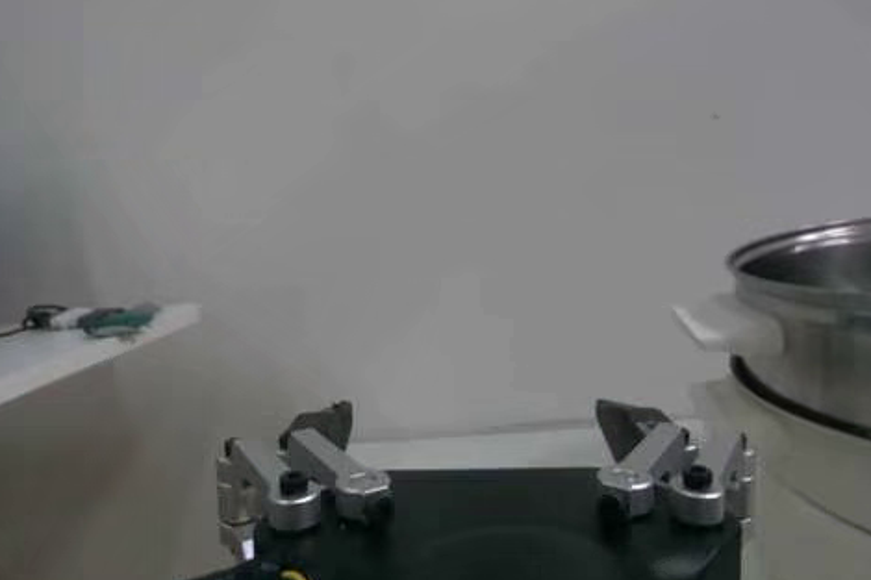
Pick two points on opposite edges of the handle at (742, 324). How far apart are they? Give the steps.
Actual size ≈ 5.4 cm
Endpoints: (681, 324), (777, 324)
Apparent size = 777 − 681 = 96 px
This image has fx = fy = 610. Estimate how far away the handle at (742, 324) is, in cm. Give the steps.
Depth = focal length × actual size ÷ apparent size = 610 × 5.4 ÷ 96 = 34.3 cm
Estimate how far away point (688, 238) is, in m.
0.653
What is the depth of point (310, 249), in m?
0.732
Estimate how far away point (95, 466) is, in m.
0.850
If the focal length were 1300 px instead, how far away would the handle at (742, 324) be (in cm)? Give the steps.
Depth = focal length × actual size ÷ apparent size = 1300 × 5.4 ÷ 96 = 73.1 cm
